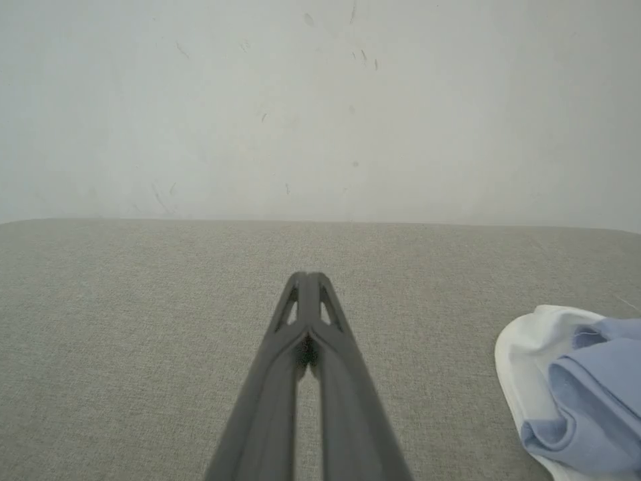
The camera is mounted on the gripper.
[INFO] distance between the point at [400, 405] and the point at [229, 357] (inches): 5
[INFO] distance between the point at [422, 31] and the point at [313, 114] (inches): 8
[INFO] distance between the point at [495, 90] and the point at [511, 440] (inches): 19
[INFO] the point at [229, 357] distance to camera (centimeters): 26
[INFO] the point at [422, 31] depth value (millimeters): 455
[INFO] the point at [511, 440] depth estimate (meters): 0.20
